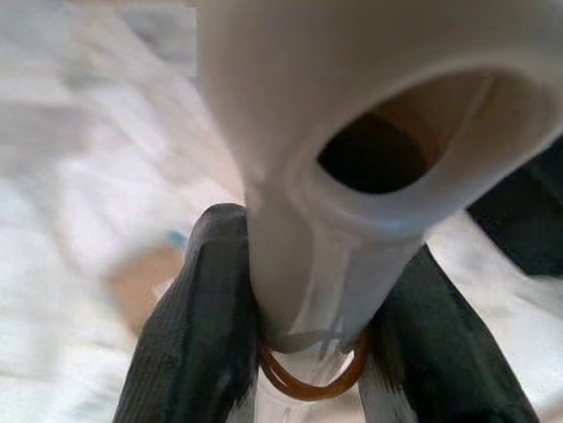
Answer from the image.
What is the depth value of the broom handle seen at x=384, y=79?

4.8 centimetres or so.

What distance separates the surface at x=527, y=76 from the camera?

Its depth is about 5.0 centimetres.

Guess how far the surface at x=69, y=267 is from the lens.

The camera is 92.1 centimetres from the surface at x=69, y=267.

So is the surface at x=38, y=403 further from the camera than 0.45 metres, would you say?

Yep

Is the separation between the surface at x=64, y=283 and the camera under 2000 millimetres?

Yep

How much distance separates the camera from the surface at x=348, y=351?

The surface at x=348, y=351 sits about 6.9 centimetres away.

